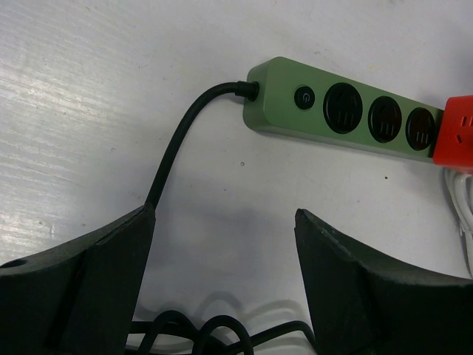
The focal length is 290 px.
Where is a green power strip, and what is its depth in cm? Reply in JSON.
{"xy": [304, 101], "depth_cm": 19.5}
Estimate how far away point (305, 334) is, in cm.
23.0
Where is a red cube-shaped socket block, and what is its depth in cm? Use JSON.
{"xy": [454, 147], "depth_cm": 23.7}
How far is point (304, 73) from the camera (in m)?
0.194
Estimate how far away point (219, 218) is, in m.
0.209
